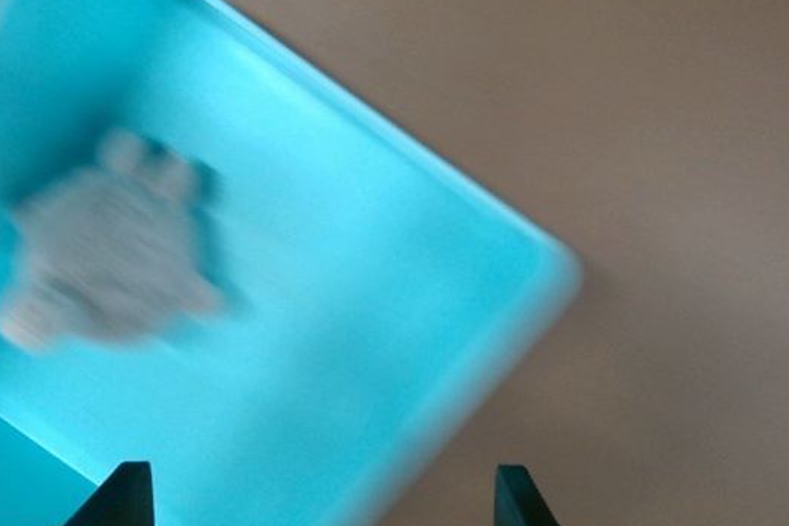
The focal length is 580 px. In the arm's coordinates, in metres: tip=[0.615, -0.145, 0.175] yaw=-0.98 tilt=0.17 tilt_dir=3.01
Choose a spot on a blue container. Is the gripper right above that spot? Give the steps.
Blue container: at (387, 289)
Spot straight below the gripper: (377, 319)
Offset right in the image ≈ 0.006 m
Offset up in the image ≈ 0.018 m
Image right, in the arm's axes = (cos(yaw), sin(yaw)) = (cos(-0.98), sin(-0.98)) = (0.557, -0.830)
Image up, in the arm's axes = (-sin(yaw), cos(yaw)) = (0.830, 0.557)
Move = offset right · image right + offset up · image up = 0.006 · (0.557, -0.830) + 0.018 · (0.830, 0.557) = (0.018, 0.005) m
Goal = tip + move = (0.615, -0.145) + (0.018, 0.005) = (0.633, -0.140) m
Distance to move = √(0.018² + 0.005²) = 0.019 m
Lined up (within 0.02 m)? 0.019 < 0.02, so yes
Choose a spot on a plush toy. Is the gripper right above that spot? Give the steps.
Plush toy: at (107, 260)
Spot straight below the gripper: (377, 319)
Offset right in the image ≈ -0.126 m
Offset up in the image ≈ 0.046 m
Image right, in the arm's axes = (cos(yaw), sin(yaw)) = (cos(-0.98), sin(-0.98)) = (0.557, -0.830)
Image up, in the arm's axes = (-sin(yaw), cos(yaw)) = (0.830, 0.557)
Move = offset right · image right + offset up · image up = -0.126 · (0.557, -0.830) + 0.046 · (0.830, 0.557) = (-0.032, 0.130) m
Goal = tip + move = (0.615, -0.145) + (-0.032, 0.130) = (0.583, -0.015) m
Distance to move = √((-0.032)² + 0.130²) = 0.134 m
Lined up (within 0.02 m)? 0.134 ≥ 0.02, so no
